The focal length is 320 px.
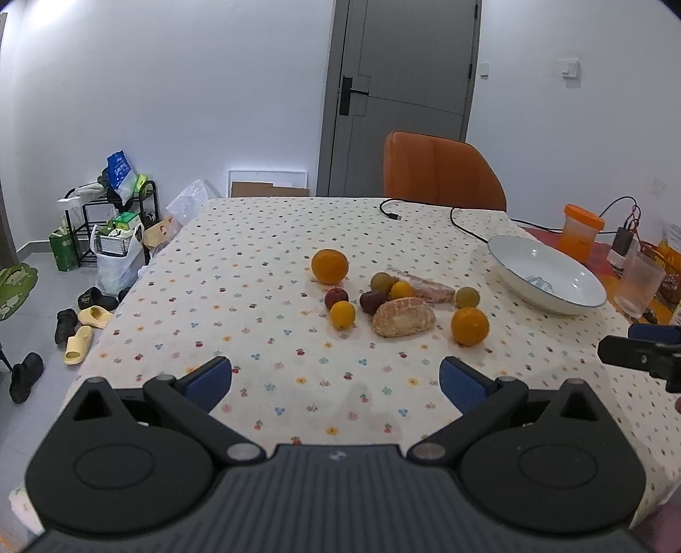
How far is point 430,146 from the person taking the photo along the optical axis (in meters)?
0.82

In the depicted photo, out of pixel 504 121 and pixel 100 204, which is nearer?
pixel 504 121

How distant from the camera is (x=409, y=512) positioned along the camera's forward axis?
42 mm

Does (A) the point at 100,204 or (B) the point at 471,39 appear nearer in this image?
(B) the point at 471,39

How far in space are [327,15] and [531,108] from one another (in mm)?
1180

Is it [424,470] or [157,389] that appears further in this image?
[157,389]

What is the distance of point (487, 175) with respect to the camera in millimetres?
865

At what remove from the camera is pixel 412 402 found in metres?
0.23

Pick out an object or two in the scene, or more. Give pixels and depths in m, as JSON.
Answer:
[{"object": "table", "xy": [255, 264], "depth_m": 0.384}, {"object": "grey door", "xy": [404, 98], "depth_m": 1.579}]

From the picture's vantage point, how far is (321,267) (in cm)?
34.5

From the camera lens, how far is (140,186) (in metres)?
1.49

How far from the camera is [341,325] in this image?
28.9cm

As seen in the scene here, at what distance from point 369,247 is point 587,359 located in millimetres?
336

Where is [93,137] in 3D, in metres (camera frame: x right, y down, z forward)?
(-1.540, -0.931, 1.394)

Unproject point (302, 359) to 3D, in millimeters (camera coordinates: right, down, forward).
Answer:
(-29, 62, 257)

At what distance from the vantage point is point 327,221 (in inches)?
20.97

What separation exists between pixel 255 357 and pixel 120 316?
0.15 metres

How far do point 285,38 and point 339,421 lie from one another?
1854mm
